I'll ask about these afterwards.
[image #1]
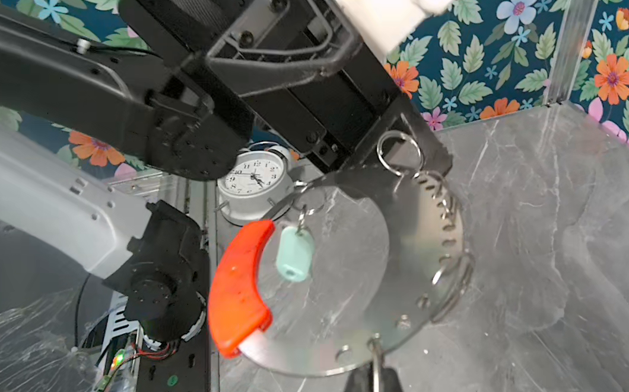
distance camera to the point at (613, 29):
25.5 inches
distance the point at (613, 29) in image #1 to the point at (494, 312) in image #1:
22.2 inches
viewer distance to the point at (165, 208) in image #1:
17.1 inches
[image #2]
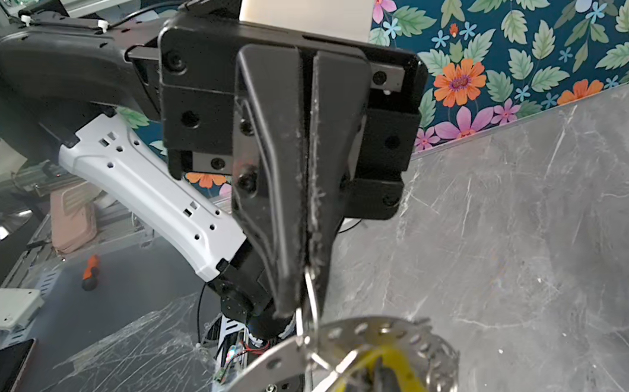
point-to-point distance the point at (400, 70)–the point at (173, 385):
20.9 inches
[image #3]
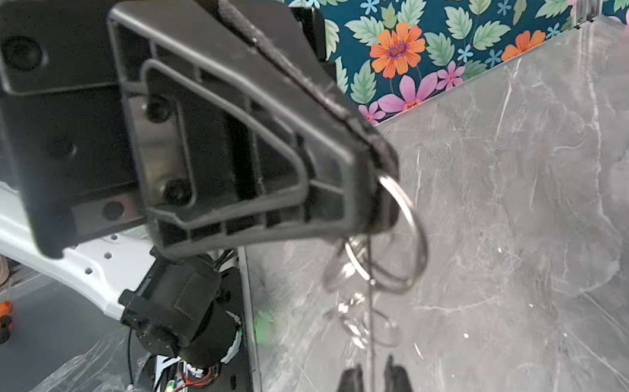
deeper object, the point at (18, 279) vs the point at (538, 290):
the point at (18, 279)
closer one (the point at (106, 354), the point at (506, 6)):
the point at (106, 354)
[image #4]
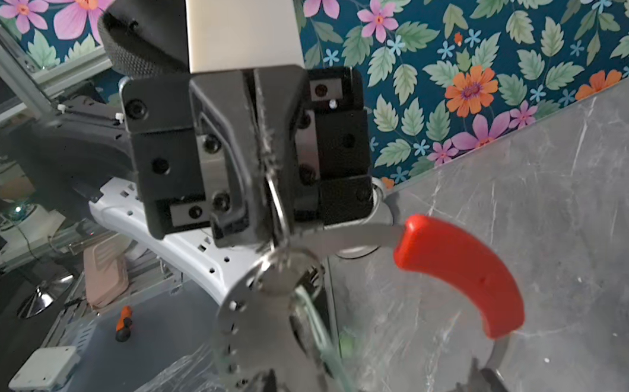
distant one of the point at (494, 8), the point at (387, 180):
the point at (387, 180)
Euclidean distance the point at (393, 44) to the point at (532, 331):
18.4 inches
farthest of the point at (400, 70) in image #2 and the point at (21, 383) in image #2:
the point at (21, 383) in image #2
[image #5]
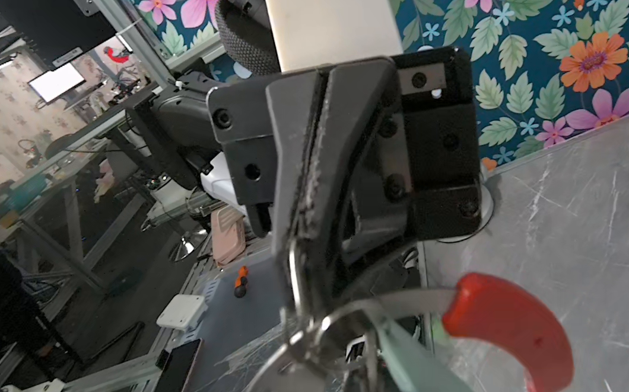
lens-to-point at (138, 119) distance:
16.8 inches
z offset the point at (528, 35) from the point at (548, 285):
5.0 inches
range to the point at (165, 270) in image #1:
16.3 inches
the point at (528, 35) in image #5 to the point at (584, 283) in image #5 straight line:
14.7 inches
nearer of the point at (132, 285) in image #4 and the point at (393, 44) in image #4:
the point at (393, 44) in image #4
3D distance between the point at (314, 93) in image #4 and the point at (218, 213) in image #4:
2.6 inches
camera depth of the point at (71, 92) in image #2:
12.7 inches
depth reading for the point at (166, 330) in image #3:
16.4 inches
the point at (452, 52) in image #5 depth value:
5.8 inches
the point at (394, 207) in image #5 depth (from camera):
5.6 inches
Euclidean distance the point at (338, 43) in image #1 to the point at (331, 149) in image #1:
3.4 inches
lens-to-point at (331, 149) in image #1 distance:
9.2 inches
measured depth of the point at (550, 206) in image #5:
21.1 inches
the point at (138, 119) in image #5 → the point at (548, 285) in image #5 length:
19.4 inches
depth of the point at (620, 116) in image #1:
26.5 inches
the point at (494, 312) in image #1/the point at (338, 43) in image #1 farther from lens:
the point at (494, 312) in image #1
